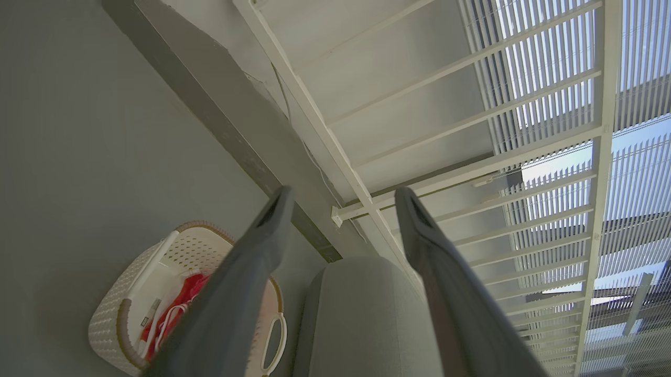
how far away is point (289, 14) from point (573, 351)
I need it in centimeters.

226.3 centimeters.

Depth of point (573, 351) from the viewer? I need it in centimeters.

140.3 centimeters.

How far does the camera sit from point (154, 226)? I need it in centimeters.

49.2 centimeters.

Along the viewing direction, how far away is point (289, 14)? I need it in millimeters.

758 millimeters.

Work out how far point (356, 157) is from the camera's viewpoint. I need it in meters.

1.183 meters.

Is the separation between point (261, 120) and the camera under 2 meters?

Yes.

